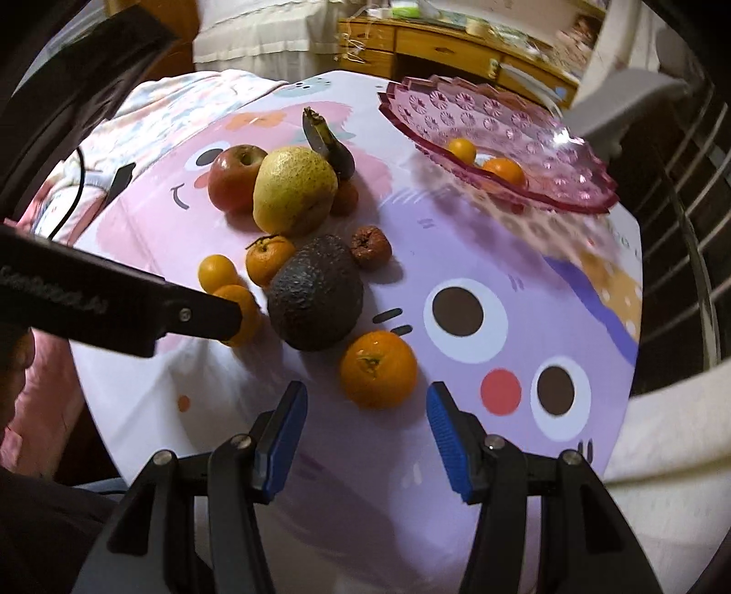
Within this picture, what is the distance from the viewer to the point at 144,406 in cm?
16.2

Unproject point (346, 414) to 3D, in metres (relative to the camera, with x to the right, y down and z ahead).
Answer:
(-0.013, 0.063, 0.168)

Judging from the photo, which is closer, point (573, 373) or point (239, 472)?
point (239, 472)

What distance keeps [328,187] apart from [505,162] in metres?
0.18

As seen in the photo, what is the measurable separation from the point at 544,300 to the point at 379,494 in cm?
19.9

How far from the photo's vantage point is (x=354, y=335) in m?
0.19

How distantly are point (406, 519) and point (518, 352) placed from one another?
0.14 metres

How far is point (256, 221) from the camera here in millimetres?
190

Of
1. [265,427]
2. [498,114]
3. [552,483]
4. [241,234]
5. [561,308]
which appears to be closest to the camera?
[552,483]

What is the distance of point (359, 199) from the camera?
0.807ft

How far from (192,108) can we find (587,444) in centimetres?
124.2

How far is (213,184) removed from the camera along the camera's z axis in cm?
20.0

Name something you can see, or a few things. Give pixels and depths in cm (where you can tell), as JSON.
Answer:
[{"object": "pink glass bowl", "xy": [570, 182]}, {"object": "avocado", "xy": [315, 292], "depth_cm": 14.4}, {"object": "table", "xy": [556, 478], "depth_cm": 6.0}]

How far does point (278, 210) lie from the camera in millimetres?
173

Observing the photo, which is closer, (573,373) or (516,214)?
(573,373)

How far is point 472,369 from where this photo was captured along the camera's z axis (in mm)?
181

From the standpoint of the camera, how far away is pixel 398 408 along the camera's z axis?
0.558ft

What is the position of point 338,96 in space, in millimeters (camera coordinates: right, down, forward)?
(-47, -366, 363)
